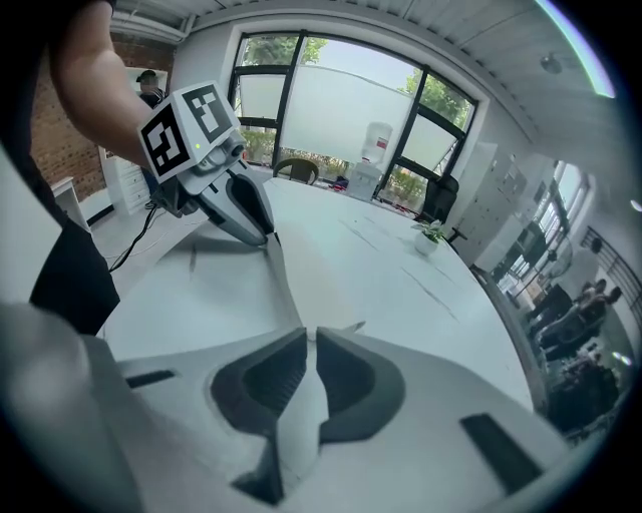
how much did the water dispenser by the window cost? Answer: can't tell from the photo
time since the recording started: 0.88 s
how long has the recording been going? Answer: 0.88 s
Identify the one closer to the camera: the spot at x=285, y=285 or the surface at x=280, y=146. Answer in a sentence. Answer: The spot at x=285, y=285 is in front.
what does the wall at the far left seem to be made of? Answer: it looks like it's made of reddish-brown brick.
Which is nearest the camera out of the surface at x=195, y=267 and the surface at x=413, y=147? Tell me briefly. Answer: Should be the surface at x=195, y=267.
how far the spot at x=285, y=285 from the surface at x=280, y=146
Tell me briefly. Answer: Looks like 2502 mm.
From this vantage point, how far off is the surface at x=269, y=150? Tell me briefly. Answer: Close to 2048 mm.
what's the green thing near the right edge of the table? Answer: a small potted plant
